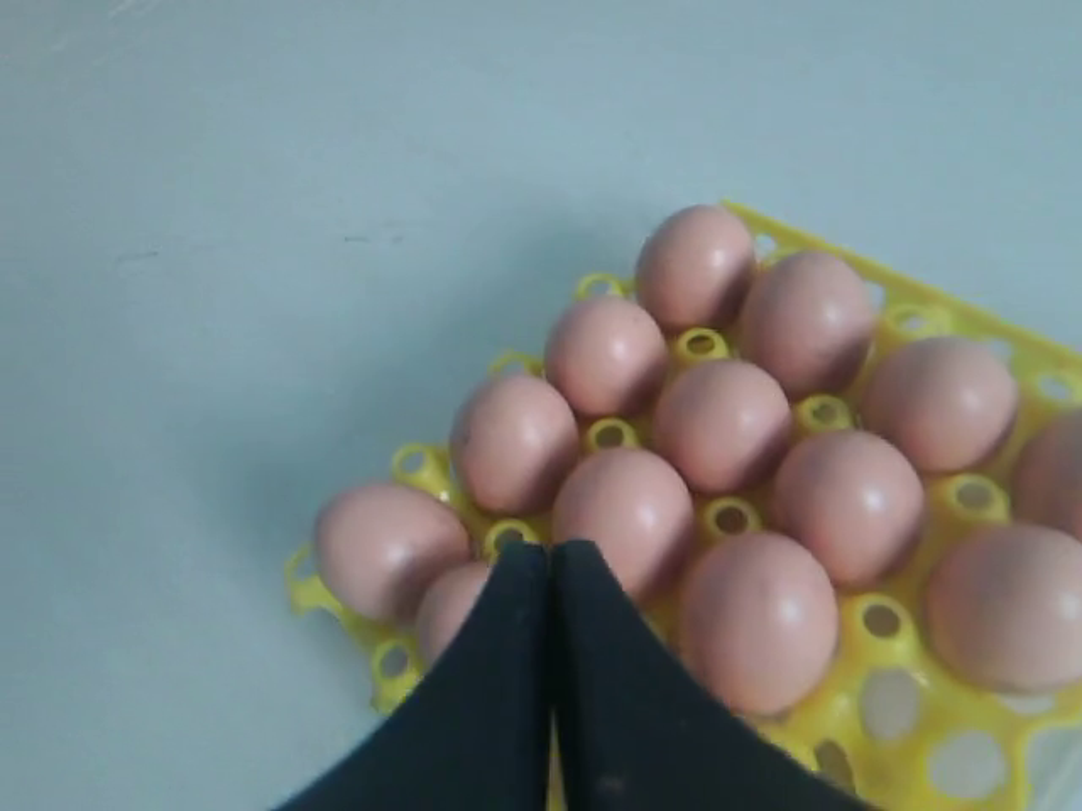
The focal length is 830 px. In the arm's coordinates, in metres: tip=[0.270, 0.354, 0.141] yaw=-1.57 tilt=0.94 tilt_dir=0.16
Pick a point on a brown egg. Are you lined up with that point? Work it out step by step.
Brown egg: at (1005, 590)
Spot straight below the gripper: (636, 764)
Offset right in the picture: about 0.092 m
Offset up in the picture: about 0.027 m
Picture right, in the arm's axes = (cos(yaw), sin(yaw)) = (cos(-1.57), sin(-1.57)) = (0.001, -1.000)
Picture up, in the arm's axes = (-sin(yaw), cos(yaw)) = (1.000, 0.001)
Move = offset right * picture right + offset up * picture up = 0.092 * (0.001, -1.000) + 0.027 * (1.000, 0.001) = (0.027, -0.092) m
Goal = tip + move = (0.270, 0.354) + (0.027, -0.092) = (0.297, 0.262) m
Distance to move = sqrt(0.027^2 + (-0.092)^2) = 0.096 m
Lined up (within 0.02 m)? 0.096 >= 0.02, so no
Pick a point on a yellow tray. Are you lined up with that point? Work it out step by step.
Yellow tray: at (888, 767)
Spot straight below the gripper: (636, 764)
Offset right in the picture: about 0.065 m
Offset up in the picture: about -0.006 m
Picture right, in the arm's axes = (cos(yaw), sin(yaw)) = (cos(-1.57), sin(-1.57)) = (0.001, -1.000)
Picture up, in the arm's axes = (-sin(yaw), cos(yaw)) = (1.000, 0.001)
Move = offset right * picture right + offset up * picture up = 0.065 * (0.001, -1.000) + (-0.006) * (1.000, 0.001) = (-0.006, -0.065) m
Goal = tip + move = (0.270, 0.354) + (-0.006, -0.065) = (0.264, 0.289) m
Distance to move = sqrt((-0.006)^2 + (-0.065)^2) = 0.065 m
Lined up (within 0.02 m)? 0.065 >= 0.02, so no
